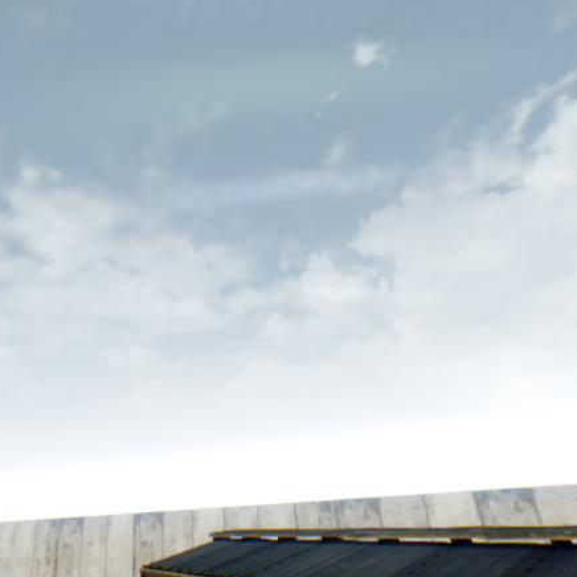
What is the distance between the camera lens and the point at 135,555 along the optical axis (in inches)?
580

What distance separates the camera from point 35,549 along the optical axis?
16.7 meters

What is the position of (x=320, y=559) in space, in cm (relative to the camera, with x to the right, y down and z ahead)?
(41, 355, 599)

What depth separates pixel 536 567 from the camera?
4.14 metres

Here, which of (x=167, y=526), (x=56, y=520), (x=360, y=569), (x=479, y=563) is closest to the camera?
(x=479, y=563)

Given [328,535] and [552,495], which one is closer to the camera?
[328,535]

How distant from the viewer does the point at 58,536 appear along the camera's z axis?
16.3 meters

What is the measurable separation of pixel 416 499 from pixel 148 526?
29.3 feet

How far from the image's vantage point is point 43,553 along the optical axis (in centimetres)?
1645

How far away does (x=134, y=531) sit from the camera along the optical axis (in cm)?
1499

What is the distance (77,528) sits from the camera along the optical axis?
16.1 meters

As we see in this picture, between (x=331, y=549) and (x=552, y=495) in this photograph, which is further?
(x=552, y=495)

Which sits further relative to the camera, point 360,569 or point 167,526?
point 167,526

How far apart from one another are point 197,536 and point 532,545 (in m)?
11.8

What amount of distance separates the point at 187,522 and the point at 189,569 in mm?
7922

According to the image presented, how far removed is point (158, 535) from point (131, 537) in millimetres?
1144

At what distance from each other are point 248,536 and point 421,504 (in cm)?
518

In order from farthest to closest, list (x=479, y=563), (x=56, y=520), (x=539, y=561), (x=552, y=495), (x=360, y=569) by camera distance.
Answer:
1. (x=56, y=520)
2. (x=552, y=495)
3. (x=360, y=569)
4. (x=479, y=563)
5. (x=539, y=561)

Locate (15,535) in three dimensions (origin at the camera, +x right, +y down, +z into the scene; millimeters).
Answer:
(-10768, 9571, 17281)

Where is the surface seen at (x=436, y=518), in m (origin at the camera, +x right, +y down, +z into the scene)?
(3.65, 5.67, 11.29)

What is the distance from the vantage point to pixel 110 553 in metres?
15.2

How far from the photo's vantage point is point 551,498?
10.4 m

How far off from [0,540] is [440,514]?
17.1m
